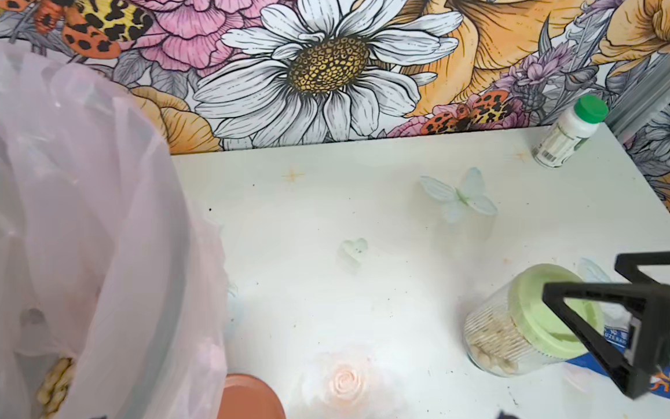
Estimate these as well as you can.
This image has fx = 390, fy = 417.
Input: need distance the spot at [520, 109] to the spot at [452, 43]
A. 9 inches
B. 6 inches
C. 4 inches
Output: A. 9 inches
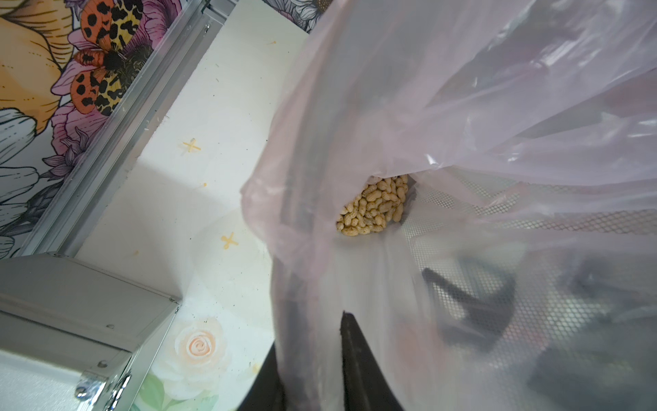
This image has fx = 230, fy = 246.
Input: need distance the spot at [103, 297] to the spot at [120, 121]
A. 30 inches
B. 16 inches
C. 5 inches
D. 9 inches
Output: D. 9 inches
